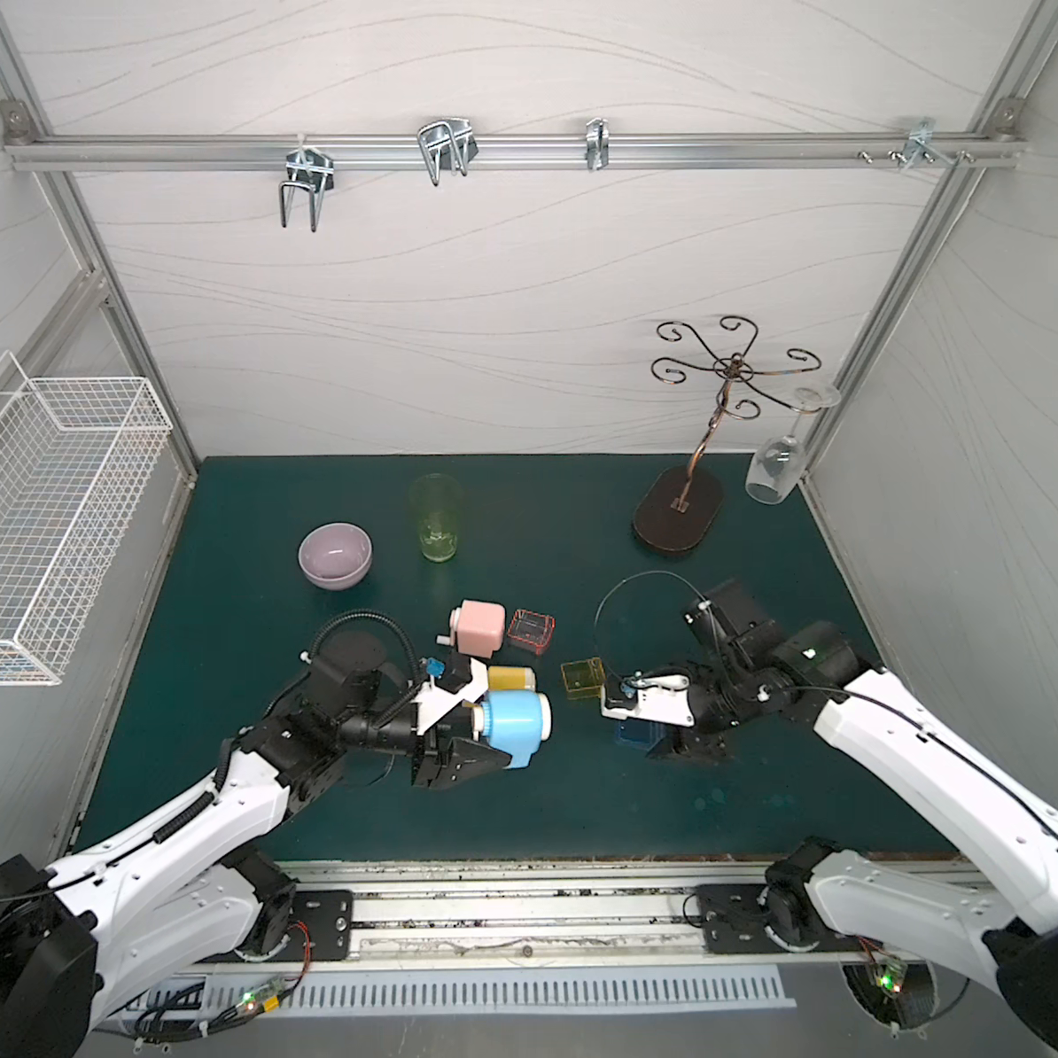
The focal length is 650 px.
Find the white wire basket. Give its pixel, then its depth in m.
(34, 494), 0.756 m
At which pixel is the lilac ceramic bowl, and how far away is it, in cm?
(337, 555), 104.7 cm
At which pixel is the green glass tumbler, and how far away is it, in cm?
(435, 495), 100.9 cm
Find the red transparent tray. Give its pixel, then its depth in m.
(533, 635), 0.995 m
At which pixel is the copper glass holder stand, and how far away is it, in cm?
(682, 505), 114.4 cm
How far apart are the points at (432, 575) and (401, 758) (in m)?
0.454
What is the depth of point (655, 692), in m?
0.658
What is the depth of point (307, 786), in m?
0.589
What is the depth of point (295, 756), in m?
0.594
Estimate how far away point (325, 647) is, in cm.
61.3
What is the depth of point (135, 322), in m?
1.029
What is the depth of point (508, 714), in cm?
67.8
